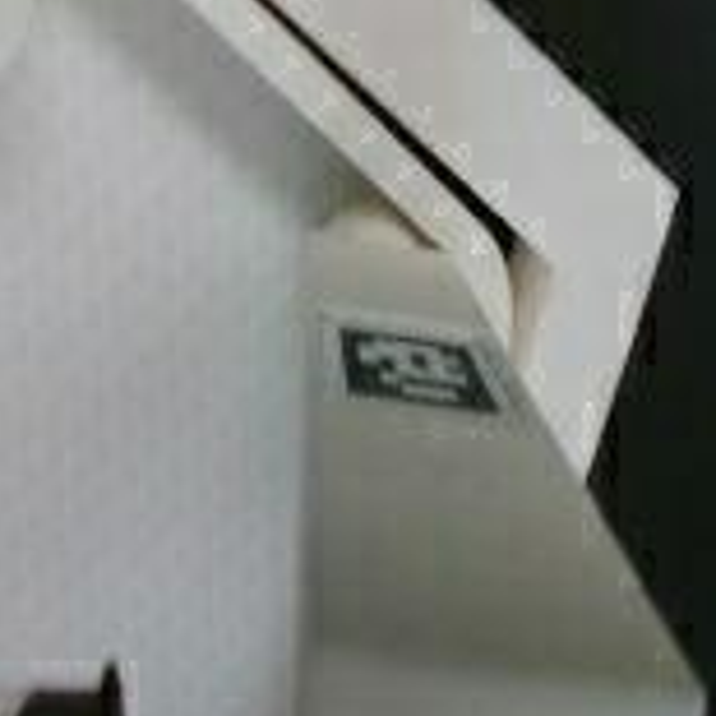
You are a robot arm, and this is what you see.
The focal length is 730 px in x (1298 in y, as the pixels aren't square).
### From this vantage point, how far off is the point at (x=99, y=80)? Answer in a sentence.
The point at (x=99, y=80) has a depth from the camera of 16.7 centimetres.

### So how far away from us is the point at (x=699, y=339) in this picture? Answer in a sentence.
The point at (x=699, y=339) has a depth from the camera of 18.6 centimetres.

### With the point at (x=565, y=265) as zero, what's the depth of the point at (x=699, y=71)? Answer in a sentence.
Along the depth axis, the point at (x=699, y=71) lies beyond the point at (x=565, y=265) by 2.6 centimetres.

### Tell me how far it is between the point at (x=464, y=431) and the point at (x=699, y=339). Answer in a sentence.
As the crow flies, the point at (x=464, y=431) to the point at (x=699, y=339) is 12.2 centimetres.

### If I'm looking through this camera, how far away is the point at (x=11, y=538)? Answer in a sentence.
From the lens, the point at (x=11, y=538) is about 18.1 centimetres away.

### Please tell me the depth of the point at (x=191, y=260) as seen from the camera. Answer in a sentence.
The point at (x=191, y=260) is at a depth of 17.5 centimetres.

